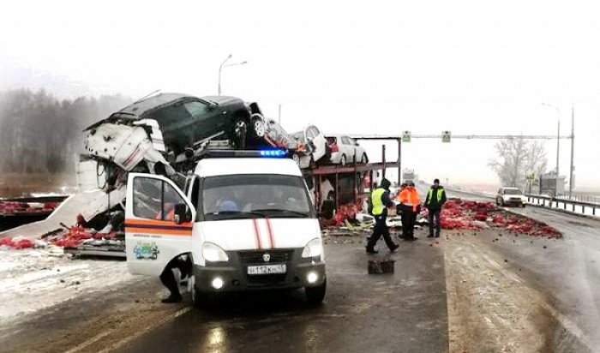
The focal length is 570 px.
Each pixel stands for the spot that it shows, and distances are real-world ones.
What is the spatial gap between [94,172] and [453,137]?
5638 cm

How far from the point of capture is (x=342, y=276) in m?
10.2

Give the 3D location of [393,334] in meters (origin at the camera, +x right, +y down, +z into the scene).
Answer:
(1.03, 1.73, 6.29)

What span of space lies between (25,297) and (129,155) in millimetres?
5697

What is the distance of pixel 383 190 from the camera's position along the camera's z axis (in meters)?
12.9

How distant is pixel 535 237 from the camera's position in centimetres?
1717

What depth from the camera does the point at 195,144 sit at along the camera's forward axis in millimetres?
14797

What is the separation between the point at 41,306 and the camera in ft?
26.2

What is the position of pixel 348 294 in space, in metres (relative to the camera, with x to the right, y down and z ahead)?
(0.72, 1.76, 8.56)

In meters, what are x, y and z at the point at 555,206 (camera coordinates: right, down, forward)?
(17.82, 2.06, 40.00)

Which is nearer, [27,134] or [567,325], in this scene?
[567,325]

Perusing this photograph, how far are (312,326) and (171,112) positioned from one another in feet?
30.9

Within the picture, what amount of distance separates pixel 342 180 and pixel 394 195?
39.3 feet

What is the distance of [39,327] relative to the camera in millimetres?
6801

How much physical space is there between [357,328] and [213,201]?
2.62 m

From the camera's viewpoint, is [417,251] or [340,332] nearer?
[340,332]

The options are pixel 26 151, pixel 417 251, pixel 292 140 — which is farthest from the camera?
pixel 26 151

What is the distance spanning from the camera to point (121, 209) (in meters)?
15.1

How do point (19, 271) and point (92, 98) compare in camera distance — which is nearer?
point (19, 271)

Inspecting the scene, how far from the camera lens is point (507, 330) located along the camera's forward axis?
21.0 ft

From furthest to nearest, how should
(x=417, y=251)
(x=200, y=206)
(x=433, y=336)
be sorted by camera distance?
1. (x=417, y=251)
2. (x=200, y=206)
3. (x=433, y=336)

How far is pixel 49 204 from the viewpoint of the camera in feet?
63.1

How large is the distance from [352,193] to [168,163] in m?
9.70
